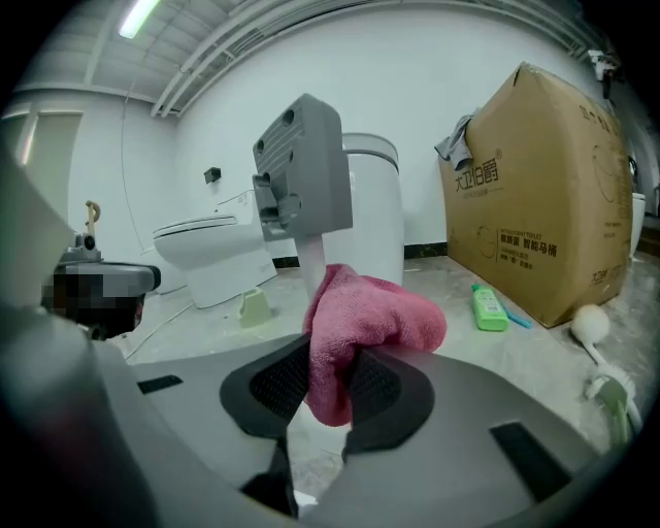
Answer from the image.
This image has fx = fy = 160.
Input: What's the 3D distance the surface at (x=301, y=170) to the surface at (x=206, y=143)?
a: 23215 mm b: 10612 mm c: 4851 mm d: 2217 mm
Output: d: 2217 mm
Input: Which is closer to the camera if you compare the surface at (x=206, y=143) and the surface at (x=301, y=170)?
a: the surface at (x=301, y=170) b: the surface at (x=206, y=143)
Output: a: the surface at (x=301, y=170)
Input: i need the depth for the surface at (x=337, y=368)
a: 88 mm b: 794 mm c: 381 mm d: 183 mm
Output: a: 88 mm
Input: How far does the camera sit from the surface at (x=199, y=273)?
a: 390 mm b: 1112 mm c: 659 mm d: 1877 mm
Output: c: 659 mm
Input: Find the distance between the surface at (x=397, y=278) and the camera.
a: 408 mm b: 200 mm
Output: a: 408 mm
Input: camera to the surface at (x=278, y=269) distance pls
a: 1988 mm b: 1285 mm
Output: b: 1285 mm
